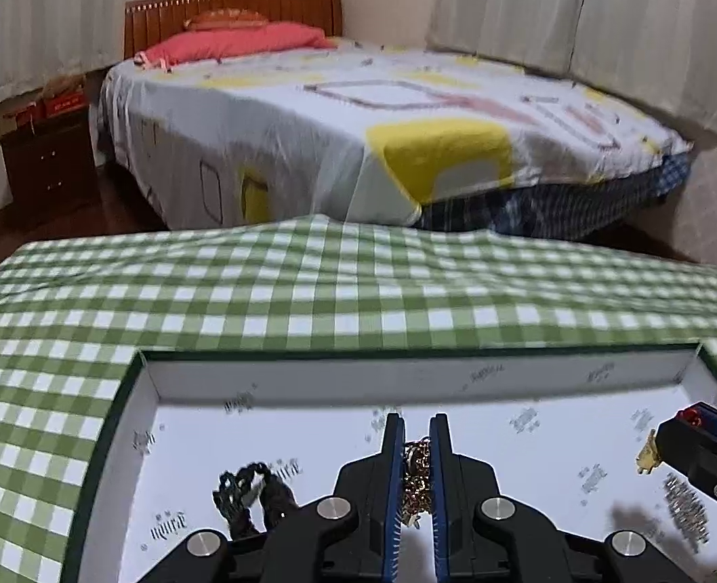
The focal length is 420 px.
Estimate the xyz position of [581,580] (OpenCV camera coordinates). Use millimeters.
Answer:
(37, 50, 52)

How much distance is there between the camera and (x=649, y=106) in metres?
1.137

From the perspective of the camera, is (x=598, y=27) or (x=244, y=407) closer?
(x=244, y=407)

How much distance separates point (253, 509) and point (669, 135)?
1.528 meters

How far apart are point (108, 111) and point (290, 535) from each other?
6.666 ft

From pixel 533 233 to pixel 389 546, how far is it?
59.6cm

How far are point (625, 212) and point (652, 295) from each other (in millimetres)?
806

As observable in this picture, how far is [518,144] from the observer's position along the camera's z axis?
490 mm

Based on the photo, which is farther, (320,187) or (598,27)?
(598,27)

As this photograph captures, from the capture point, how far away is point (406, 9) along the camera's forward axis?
1.942 m

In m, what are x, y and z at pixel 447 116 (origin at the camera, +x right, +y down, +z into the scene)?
(0.104, -0.219, 0.481)

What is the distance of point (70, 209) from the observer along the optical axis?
159.3 cm

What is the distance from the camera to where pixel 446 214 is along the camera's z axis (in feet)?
1.516

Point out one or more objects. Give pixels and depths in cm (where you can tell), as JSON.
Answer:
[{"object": "bed", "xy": [417, 125], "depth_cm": 43.0}, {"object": "dark nightstand", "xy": [48, 164]}, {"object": "green checked cloth", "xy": [350, 288], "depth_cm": 28.0}, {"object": "shallow white box", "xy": [350, 375], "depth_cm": 19.6}]

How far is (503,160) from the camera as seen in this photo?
48.0cm

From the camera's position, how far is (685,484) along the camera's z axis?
148 millimetres

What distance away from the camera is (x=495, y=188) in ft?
1.598

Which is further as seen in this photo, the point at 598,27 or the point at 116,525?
the point at 598,27
